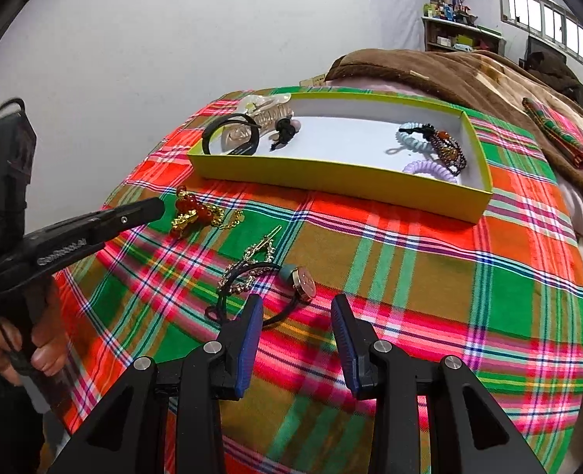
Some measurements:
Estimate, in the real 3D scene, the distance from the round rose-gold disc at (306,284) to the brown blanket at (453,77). 54.0 cm
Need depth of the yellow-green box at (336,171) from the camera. 16.7 cm
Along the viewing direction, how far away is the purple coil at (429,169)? 17.9 cm
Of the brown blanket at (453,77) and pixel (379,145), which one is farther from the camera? the brown blanket at (453,77)
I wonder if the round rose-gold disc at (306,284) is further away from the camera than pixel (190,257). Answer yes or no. no
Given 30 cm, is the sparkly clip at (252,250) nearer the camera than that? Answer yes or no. yes
